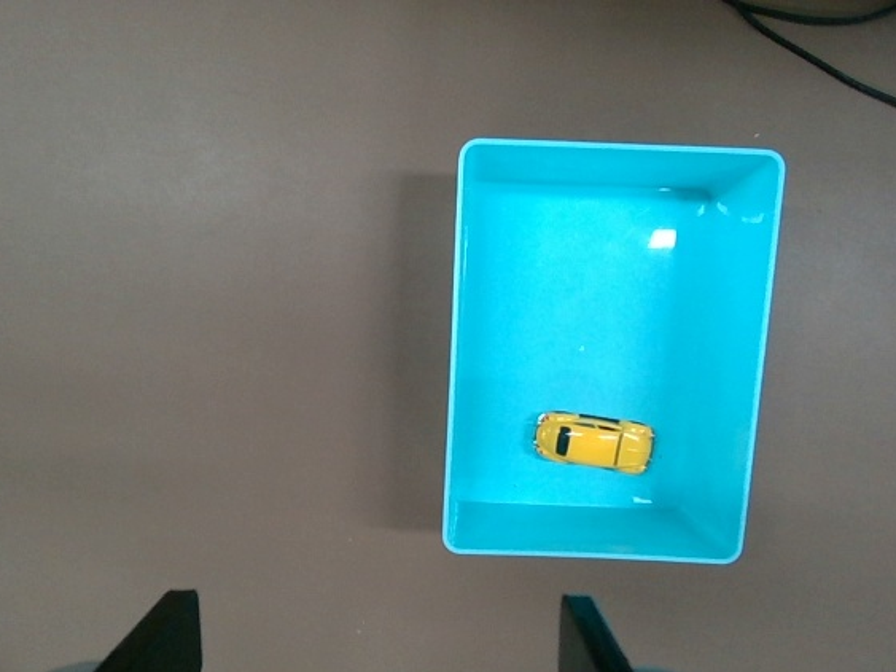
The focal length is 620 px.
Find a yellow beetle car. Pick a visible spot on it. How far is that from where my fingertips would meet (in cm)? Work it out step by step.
Where the fingertips would meet: at (385, 609), depth ≈ 16.4 cm
Yellow beetle car: at (594, 441), depth ≈ 54.7 cm
Forward = object depth - fingertip depth = 54.7 - 16.4 = 38.3 cm
Right of the fingertips ≈ 16.1 cm
Down from the fingertips ≈ -0.9 cm
Distance = √(forward² + right² + down²) = √(38.3² + 16.1² + (-0.9)²) = 41.6 cm
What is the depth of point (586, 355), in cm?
56.6
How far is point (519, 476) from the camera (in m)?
0.583
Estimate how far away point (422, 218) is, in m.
0.554
